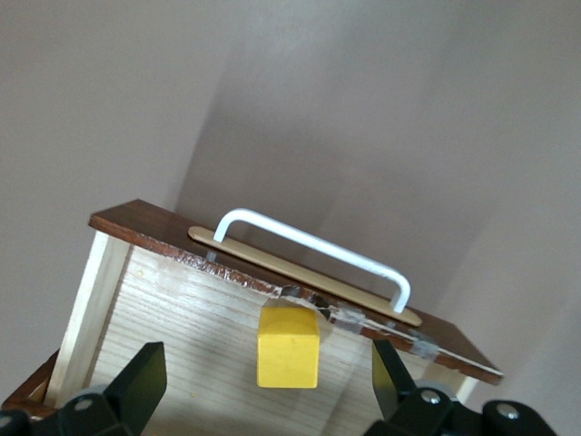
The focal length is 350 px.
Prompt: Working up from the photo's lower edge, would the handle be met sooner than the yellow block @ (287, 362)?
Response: no

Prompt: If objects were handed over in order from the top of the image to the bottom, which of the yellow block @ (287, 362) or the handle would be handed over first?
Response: the handle

